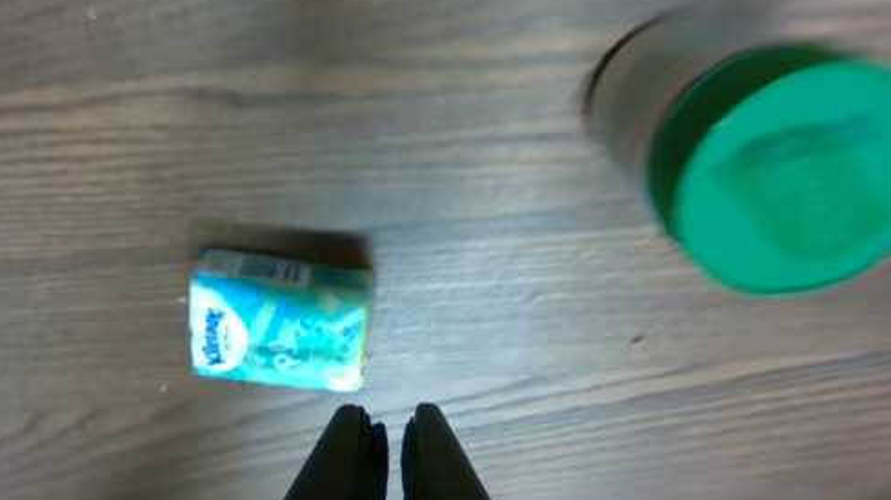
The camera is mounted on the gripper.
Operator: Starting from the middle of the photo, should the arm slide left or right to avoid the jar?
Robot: left
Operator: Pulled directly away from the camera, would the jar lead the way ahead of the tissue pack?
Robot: no
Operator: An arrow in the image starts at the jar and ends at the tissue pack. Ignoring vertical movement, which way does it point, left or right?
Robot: left
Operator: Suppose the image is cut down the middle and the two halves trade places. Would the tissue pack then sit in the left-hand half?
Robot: no
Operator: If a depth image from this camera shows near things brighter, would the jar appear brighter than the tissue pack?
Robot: yes
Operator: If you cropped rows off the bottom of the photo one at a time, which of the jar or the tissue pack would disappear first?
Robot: the tissue pack
